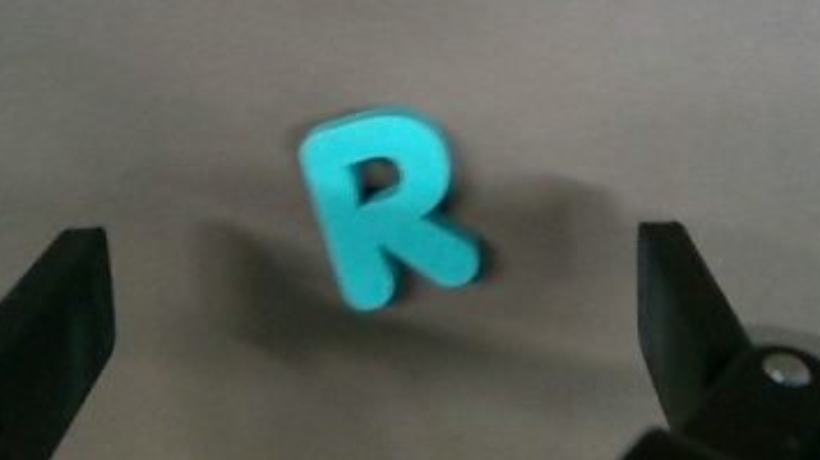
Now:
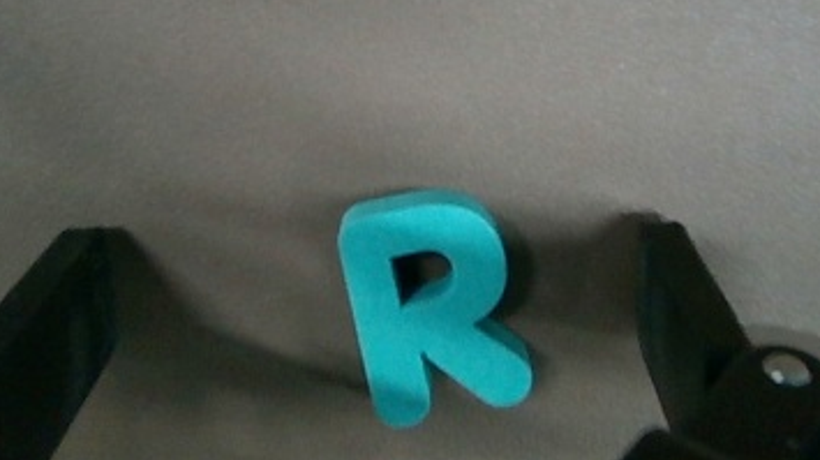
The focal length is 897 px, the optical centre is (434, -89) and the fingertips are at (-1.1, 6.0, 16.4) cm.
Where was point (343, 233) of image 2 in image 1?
[304, 148]
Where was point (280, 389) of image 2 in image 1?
[269, 293]
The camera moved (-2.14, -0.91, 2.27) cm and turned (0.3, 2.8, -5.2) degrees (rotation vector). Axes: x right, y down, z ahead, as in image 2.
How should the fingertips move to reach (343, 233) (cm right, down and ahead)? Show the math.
Match in image 1: (304, 148)
Lens distortion: small
Corrected for the turn = (304, 148) rotated by (-0.3, -2.8, 5.2) degrees = (237, 140)
Disparity in x = 237 - 343 = -106 px
Pixels from centre = 237 - 434 = -197 px
Depth = (focal length × move right - pixels from centre × move ahead) / disparity = (897 × (-2.14) - (-197) × 2.27) / (-106) = (-1919.58 - (-447.19)) / (-106) = -1472.39 / (-106) = 13.9 cm
Right of the camera = (x - centre x) × depth / focal length = (343 - 434) × 13.9 / 897 = -1.4 cm
Down from the camera = (y - centre y) × depth / focal length = (233 - (-89)) × 13.9 / 897 = 5.0 cm
From the fingertips = (right, down, depth) - fingertips = (-1.4, 5.0, 13.9) - (-1.1, 6.0, 16.4) = (-0.3, -1.0, -2.5) cm
Is that point where the fingertips would close? maybe
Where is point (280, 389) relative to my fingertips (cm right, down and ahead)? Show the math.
Match in image 1: (269, 293)
Lens distortion: small
Corrected for the turn = (269, 293) rotated by (-0.3, -2.8, 5.2) degrees = (188, 284)
Disparity in y = 284 - 389 = -105 px
Pixels from centre = 284 - (-89) = 373 px
Depth = (focal length × move down - pixels from centre × move ahead) / disparity = (897 × (-0.91) - 373 × 2.27) / (-105) = (-816.27 - 846.71) / (-105) = -1662.98 / (-105) = 15.8 cm
Right of the camera = (x - centre x) × depth / focal length = (280 - 434) × 15.8 / 897 = -2.7 cm
Down from the camera = (y - centre y) × depth / focal length = (389 - (-89)) × 15.8 / 897 = 8.4 cm
From the fingertips = (right, down, depth) - fingertips = (-2.7, 8.4, 15.8) - (-1.1, 6.0, 16.4) = (-1.6, 2.4, -0.6) cm
Is that point where the fingertips would close? no
